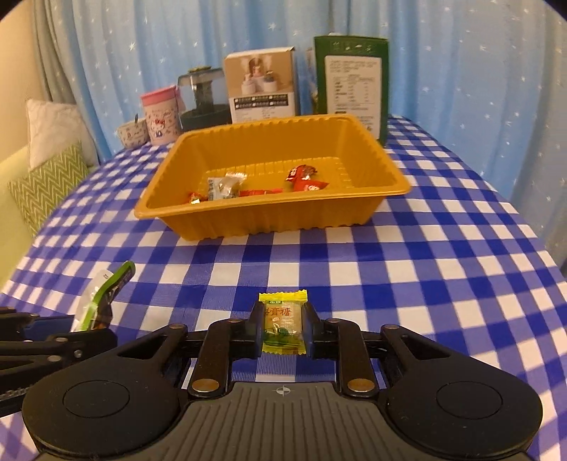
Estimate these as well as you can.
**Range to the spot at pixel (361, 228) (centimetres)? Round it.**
about 28 cm

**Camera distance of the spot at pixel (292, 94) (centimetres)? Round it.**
about 45 cm

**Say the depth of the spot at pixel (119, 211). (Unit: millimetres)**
about 352 mm

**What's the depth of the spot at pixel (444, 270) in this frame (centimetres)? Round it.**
about 23 cm

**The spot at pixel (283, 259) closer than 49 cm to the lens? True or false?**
true

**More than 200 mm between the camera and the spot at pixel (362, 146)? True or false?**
true

